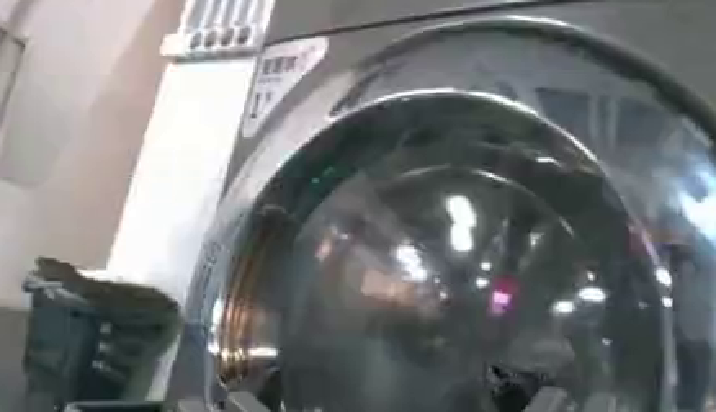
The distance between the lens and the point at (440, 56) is 47.3 centimeters.
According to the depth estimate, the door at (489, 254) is 45.0 centimeters from the camera.
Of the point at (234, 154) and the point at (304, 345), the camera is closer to the point at (304, 345).
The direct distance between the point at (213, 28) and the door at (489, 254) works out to 191.1 centimeters.
